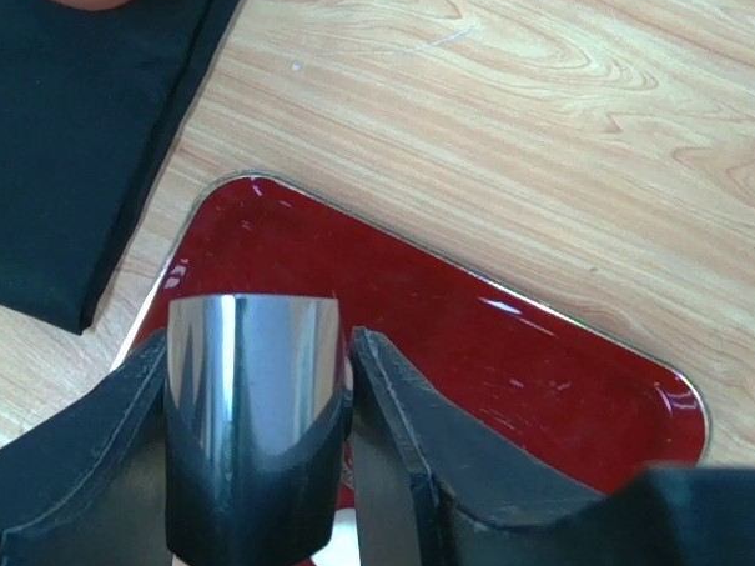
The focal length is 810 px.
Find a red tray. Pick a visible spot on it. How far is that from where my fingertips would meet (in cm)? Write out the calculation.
Where the fingertips would meet: pixel (260, 348), depth: about 14.9 cm
Red tray: pixel (544, 362), depth: about 35.3 cm
Ahead = object depth - fingertip depth = 35.3 - 14.9 = 20.4 cm
Right of the fingertips: about 12.4 cm
Down from the fingertips: about 3.0 cm
Straight-line distance = sqrt(ahead^2 + right^2 + down^2) = sqrt(20.4^2 + 12.4^2 + 3.0^2) = 24.1 cm
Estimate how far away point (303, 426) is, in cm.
11.4
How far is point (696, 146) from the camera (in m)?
0.360
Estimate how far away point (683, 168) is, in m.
0.359
